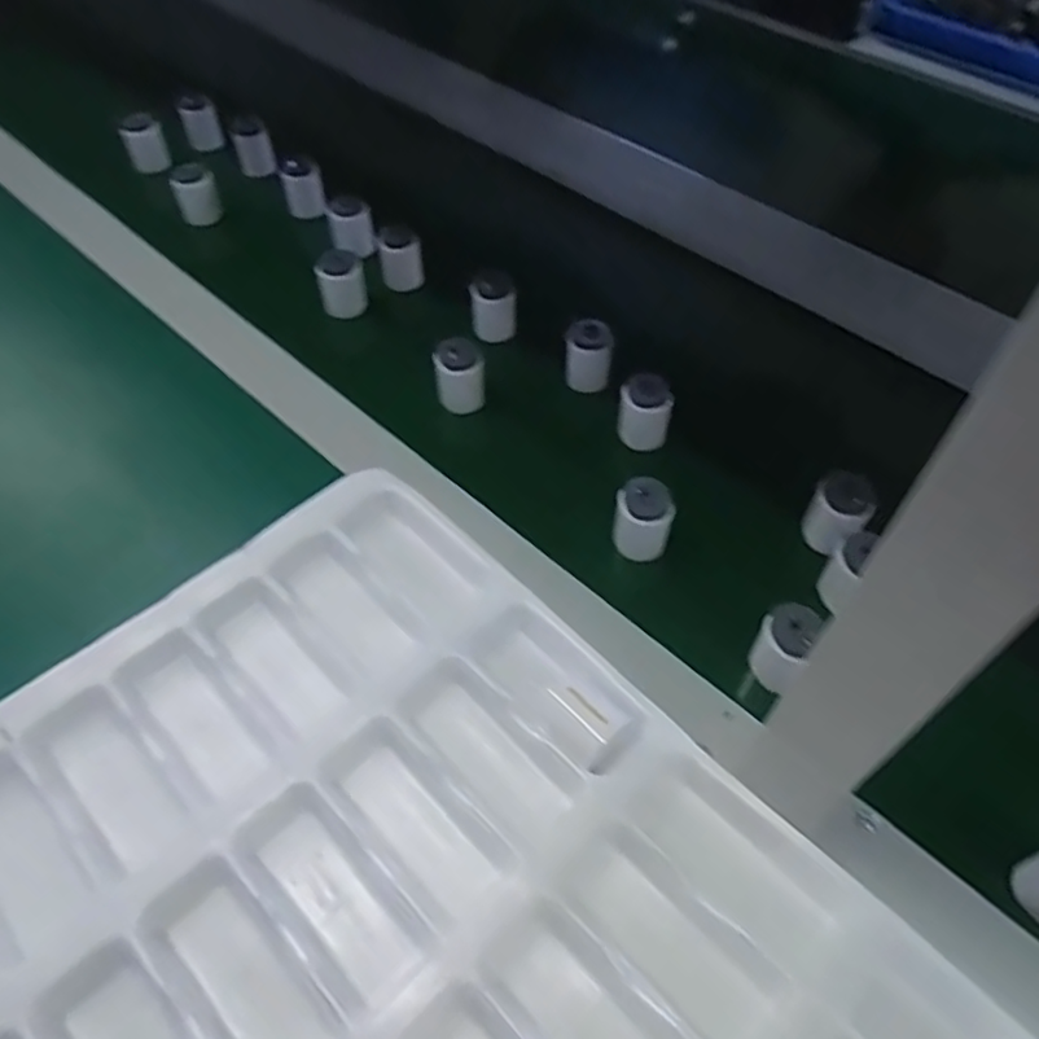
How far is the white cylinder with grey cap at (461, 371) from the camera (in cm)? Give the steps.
Endpoints: (454, 337), (466, 415)
Real size: about 5.2 cm
Apparent size = sqrt((466 - 454)^2 + (415 - 337)^2) = 79 px
Focal length: about 790 px
Distance = focal length * real size / apparent size = 790 * 5.2 / 79 = 52.0 cm
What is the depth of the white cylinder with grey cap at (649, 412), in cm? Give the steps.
Endpoints: (645, 372), (645, 452)
Real size: about 5.1 cm
Apparent size = 452 - 372 = 80 px
Distance = focal length * real size / apparent size = 790 * 5.1 / 80 = 50.4 cm
